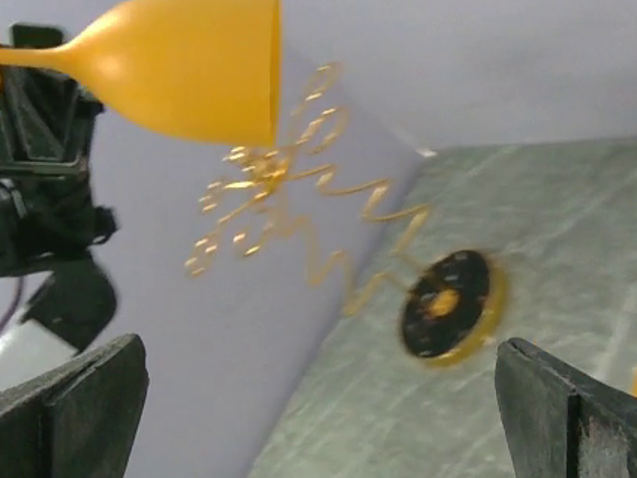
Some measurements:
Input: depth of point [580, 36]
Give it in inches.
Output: About 21.7 in.
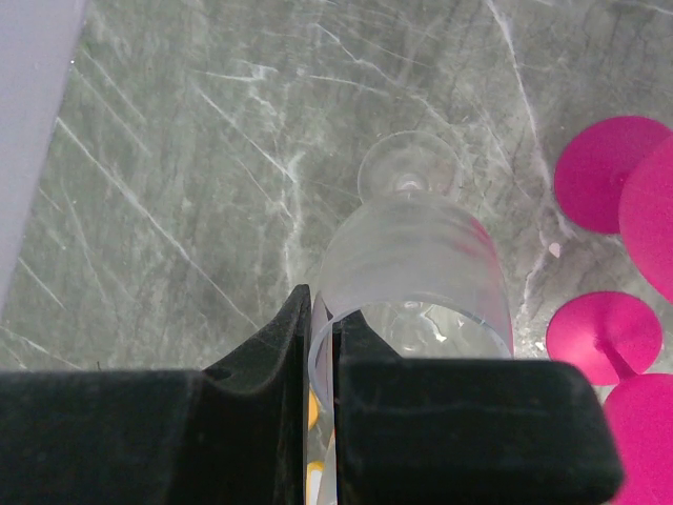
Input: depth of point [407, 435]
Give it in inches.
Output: About 1.3 in.
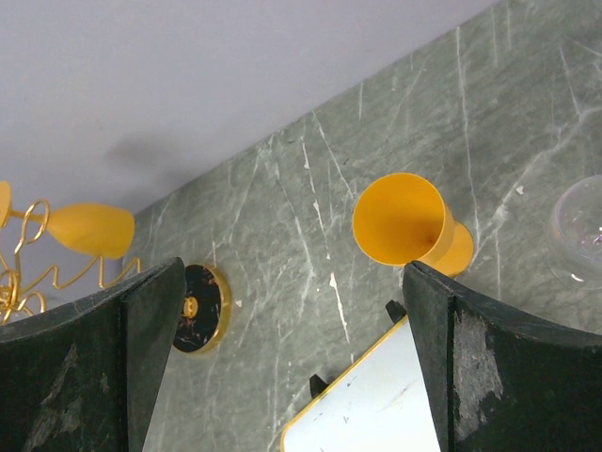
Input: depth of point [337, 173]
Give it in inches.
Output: About 22.0 in.
